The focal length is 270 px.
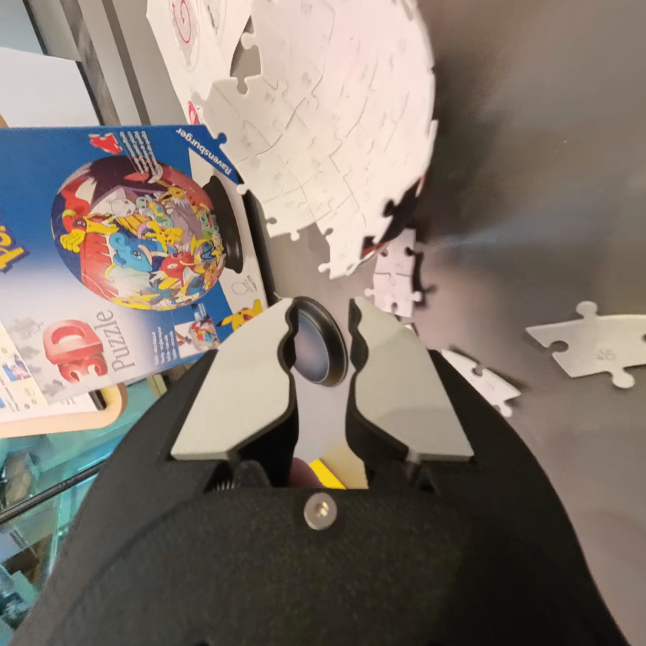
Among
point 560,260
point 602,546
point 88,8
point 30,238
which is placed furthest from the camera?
point 88,8

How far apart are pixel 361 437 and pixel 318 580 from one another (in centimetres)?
3.2

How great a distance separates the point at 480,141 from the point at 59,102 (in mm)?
4938

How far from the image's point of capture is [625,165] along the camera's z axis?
0.09 metres

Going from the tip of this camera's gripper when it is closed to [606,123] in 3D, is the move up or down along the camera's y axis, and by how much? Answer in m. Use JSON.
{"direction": "up", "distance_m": 0.053}

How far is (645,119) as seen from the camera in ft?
0.27

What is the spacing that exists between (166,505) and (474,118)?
6.38 inches

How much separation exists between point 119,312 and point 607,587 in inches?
13.68

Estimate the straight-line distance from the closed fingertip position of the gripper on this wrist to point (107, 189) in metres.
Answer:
0.19

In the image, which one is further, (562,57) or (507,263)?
(507,263)

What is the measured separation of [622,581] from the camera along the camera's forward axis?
126 mm

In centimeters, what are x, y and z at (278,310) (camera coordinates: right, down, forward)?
(-1.9, -0.5, 11.3)

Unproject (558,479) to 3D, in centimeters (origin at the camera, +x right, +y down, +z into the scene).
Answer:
(11.5, 7.6, 13.3)

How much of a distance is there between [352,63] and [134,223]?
0.19 metres

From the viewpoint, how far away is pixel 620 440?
110mm

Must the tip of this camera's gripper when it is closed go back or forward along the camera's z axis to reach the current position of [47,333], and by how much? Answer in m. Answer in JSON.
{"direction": "forward", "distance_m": 0.064}

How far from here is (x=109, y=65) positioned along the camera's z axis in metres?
0.43

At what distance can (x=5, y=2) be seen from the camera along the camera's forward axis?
10.238 feet

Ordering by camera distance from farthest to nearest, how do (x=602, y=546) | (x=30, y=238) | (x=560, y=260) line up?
(x=30, y=238)
(x=602, y=546)
(x=560, y=260)

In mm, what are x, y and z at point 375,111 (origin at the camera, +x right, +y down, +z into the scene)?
(22, -89, 114)

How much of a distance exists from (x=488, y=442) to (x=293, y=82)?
0.557 feet

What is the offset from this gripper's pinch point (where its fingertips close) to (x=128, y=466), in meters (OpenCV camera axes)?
(-0.043, 0.042, -0.083)

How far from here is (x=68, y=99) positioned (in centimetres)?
315.5

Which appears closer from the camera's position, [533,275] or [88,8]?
[533,275]

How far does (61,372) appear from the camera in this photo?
0.21 m

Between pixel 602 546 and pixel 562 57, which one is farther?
pixel 602 546

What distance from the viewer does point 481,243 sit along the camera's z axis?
124 millimetres
